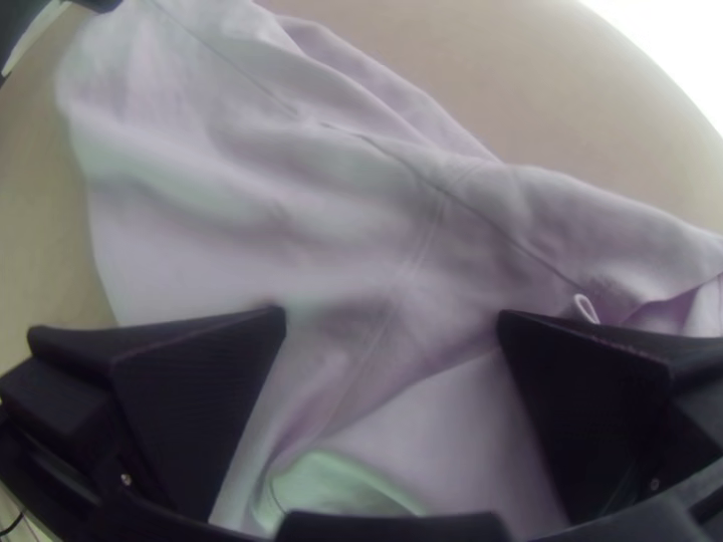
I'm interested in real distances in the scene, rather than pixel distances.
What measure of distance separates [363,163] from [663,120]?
20.6 centimetres

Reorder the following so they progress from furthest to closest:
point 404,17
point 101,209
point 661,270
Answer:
point 404,17
point 101,209
point 661,270

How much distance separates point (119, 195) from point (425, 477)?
0.19 metres

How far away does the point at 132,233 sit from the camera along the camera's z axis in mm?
143

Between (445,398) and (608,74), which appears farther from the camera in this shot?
(608,74)

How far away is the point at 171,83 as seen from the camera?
16.1 centimetres

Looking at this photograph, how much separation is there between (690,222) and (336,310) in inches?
8.13

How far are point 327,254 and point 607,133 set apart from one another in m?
0.17

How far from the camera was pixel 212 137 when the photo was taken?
149 mm

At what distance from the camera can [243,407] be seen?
86 millimetres

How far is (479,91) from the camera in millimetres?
163

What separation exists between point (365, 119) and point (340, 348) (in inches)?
3.87

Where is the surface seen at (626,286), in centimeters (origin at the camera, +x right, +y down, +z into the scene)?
(11.2, 1.0, 11.6)

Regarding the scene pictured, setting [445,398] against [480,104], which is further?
[480,104]

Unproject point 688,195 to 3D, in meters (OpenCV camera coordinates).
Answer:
(0.200, -0.040, 0.136)

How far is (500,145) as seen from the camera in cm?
15.6

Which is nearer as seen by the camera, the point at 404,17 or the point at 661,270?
the point at 661,270

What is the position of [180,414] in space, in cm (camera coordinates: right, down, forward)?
(-3.7, 3.0, 5.9)

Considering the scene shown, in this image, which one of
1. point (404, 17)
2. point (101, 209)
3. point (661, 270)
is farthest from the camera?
point (404, 17)

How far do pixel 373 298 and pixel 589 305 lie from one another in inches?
3.54

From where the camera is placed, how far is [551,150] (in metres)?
0.15

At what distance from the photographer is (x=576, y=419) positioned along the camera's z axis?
0.06m

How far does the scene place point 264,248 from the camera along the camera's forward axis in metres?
0.14
